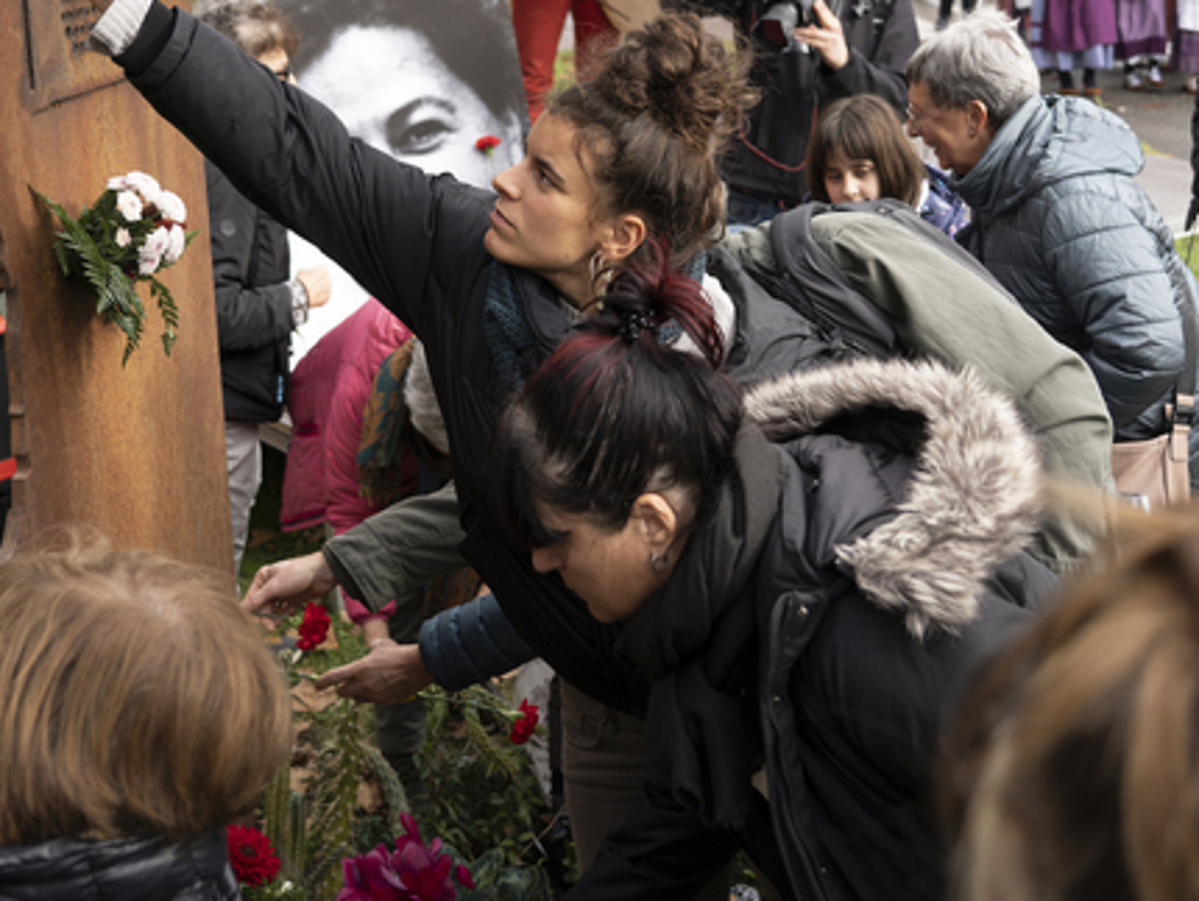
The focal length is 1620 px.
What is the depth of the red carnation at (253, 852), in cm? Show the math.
Edge pixels: (254, 826), (254, 887)
Real size ≈ 9.6 cm
Apparent size = 887 - 826 = 61 px
Distance = focal length × real size / apparent size = 1620 × 9.6 / 61 = 255.0 cm
